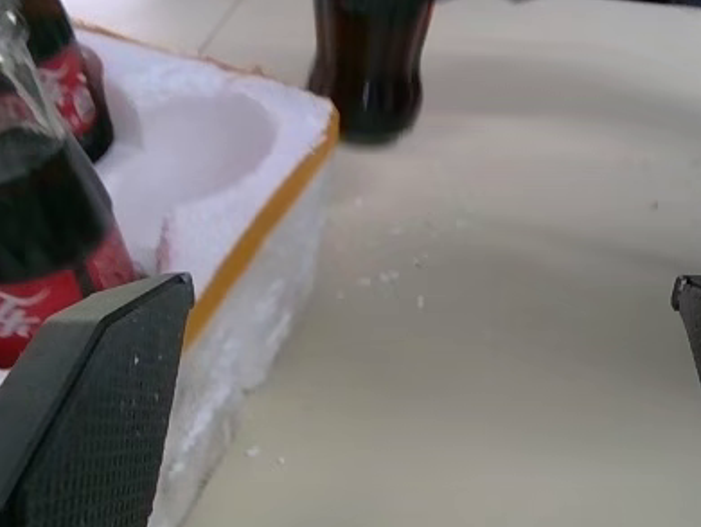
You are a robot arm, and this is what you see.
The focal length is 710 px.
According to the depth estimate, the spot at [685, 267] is 0.359 metres from the camera.
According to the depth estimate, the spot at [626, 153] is 0.432 metres from the camera.
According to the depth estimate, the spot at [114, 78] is 0.293 metres from the camera.
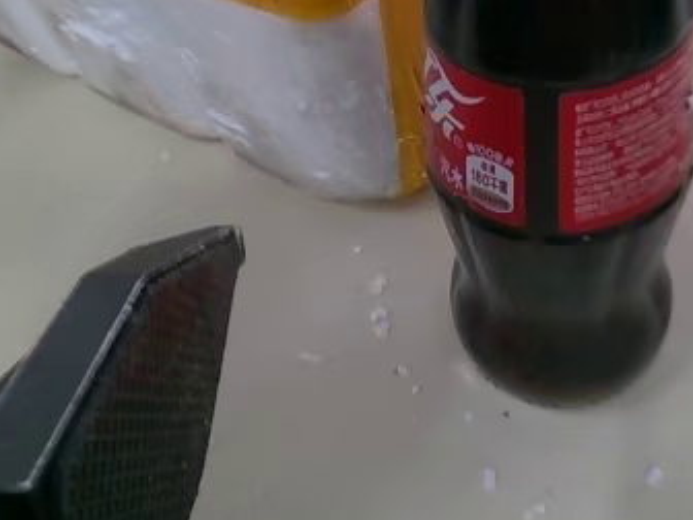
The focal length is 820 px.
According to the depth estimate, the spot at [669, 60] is 0.130 metres from the camera.
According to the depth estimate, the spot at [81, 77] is 0.332 metres from the camera.
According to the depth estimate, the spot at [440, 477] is 0.215 metres from the camera.
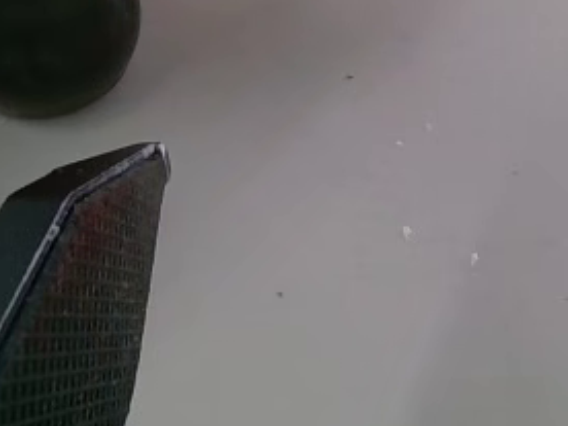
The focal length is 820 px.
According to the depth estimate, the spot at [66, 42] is 0.206 metres from the camera.
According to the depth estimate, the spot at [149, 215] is 0.098 metres from the camera.
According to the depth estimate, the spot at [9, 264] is 0.070 metres from the camera.
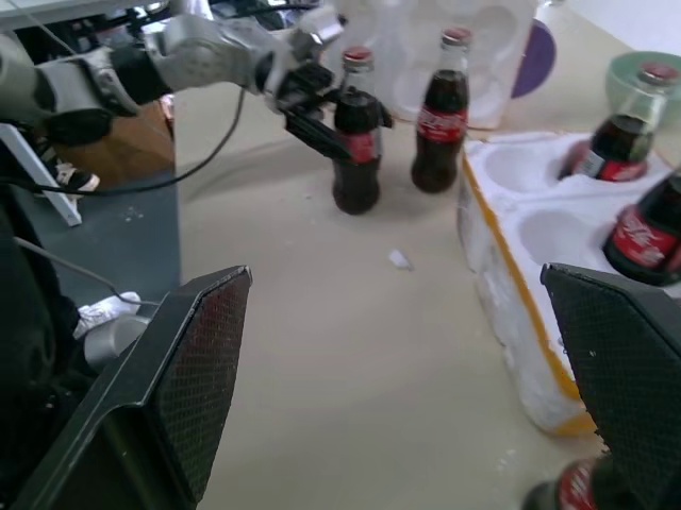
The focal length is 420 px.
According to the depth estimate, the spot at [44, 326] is 0.346 metres from the camera.
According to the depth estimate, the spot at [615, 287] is 0.077 metres from the camera.
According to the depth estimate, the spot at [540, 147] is 0.394 metres from the camera.
